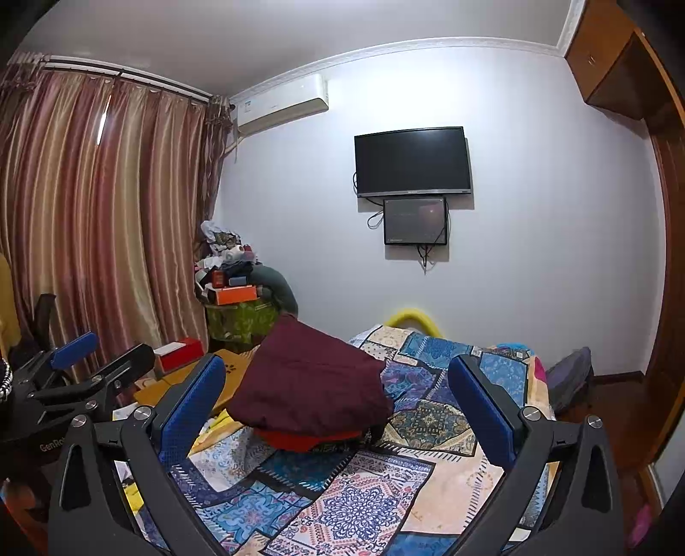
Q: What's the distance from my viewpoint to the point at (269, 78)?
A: About 1.76 m
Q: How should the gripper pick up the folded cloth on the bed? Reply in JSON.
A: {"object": "folded maroon cloth", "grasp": "pinch a folded edge between the two jaws", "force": "gentle but firm", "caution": "lift slowly so it doesn't unfold or drag the red item beneath it"}
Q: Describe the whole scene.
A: Two black gripper arms with blue pads reach over a bed with a colourful patchwork-style cover, where a folded maroon cloth sits on something red. Behind it, a pale wall holds a dark screen with a smaller dark panel below it, and an air conditioner is mounted near the ceiling. Striped curtains and a pile of assorted items are on the left, with brown woodwork on the right.
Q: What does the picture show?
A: A bedroom seen from behind a gripper with blue pads, with a folded maroon cloth lying on a bed with a patterned cover.
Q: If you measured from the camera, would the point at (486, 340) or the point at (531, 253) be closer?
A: The point at (531, 253)
